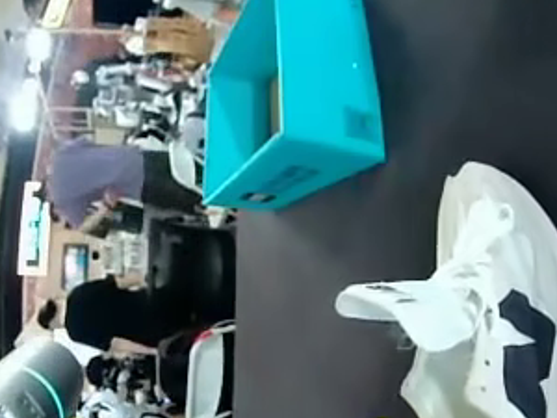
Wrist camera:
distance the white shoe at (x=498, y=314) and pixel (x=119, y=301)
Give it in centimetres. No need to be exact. 211
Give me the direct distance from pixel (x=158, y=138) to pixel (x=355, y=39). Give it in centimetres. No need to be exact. 461
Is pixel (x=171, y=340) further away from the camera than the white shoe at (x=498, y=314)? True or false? true
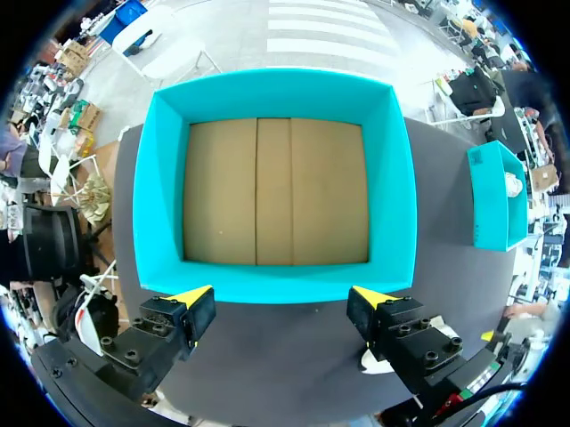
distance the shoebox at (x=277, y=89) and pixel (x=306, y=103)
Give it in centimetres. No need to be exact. 6
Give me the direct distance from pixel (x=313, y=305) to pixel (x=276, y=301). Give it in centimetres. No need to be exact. 17
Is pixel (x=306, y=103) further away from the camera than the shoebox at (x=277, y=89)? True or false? true
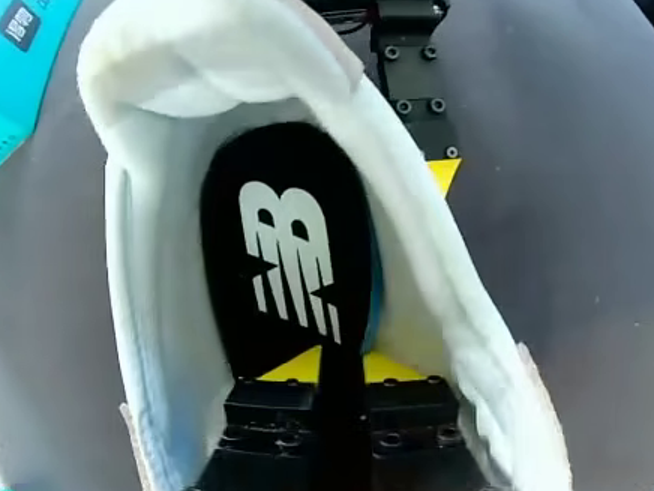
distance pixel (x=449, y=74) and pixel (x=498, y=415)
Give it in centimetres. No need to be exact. 16
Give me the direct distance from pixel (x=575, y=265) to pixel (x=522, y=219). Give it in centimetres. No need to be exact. 4
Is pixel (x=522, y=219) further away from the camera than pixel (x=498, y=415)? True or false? true
